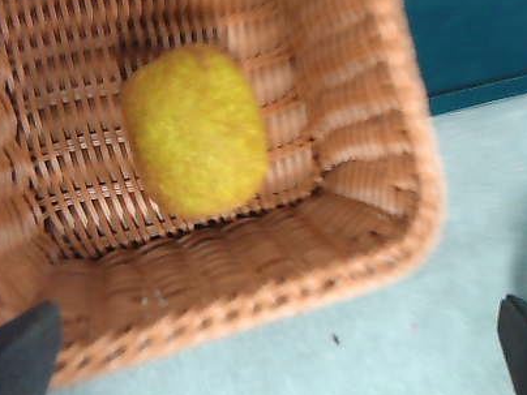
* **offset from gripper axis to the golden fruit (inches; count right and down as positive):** (-1.3, -0.2)
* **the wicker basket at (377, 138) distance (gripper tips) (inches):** 5.6
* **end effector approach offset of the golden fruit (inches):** 4.4
